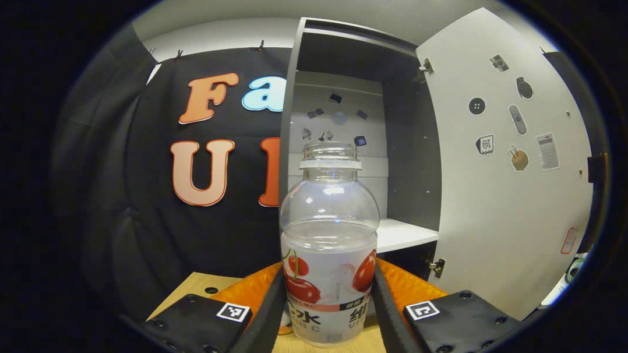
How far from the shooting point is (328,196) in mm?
106

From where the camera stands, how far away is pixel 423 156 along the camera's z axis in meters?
0.447

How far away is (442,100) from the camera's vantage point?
13.18 inches

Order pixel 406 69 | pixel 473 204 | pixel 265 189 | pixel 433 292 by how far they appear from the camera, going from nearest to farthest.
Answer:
pixel 433 292 < pixel 473 204 < pixel 406 69 < pixel 265 189

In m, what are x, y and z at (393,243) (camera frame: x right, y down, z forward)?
(0.155, 0.150, 0.322)

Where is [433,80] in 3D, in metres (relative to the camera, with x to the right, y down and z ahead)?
(0.305, -0.287, 0.348)

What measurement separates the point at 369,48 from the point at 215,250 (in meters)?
1.014

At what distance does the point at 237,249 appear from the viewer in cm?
68.6

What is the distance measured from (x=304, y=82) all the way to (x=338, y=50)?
8.32 inches

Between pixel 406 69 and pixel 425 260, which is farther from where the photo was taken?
pixel 406 69

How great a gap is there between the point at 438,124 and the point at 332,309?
0.466 meters

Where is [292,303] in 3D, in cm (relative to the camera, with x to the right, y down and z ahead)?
(-1.8, 10.5, 10.6)

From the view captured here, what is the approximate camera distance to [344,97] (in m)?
0.640

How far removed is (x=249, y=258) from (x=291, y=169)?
47.9 centimetres

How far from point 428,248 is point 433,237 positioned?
0.064m

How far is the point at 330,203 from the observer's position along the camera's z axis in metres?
0.104

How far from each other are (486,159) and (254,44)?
47.51 inches

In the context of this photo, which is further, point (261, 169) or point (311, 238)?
point (261, 169)

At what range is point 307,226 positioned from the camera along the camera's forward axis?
101 millimetres

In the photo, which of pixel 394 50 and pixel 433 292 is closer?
pixel 433 292

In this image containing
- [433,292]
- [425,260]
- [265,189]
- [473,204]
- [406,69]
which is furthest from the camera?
[265,189]

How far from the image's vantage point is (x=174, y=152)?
65.3cm

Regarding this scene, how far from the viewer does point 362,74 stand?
0.598m
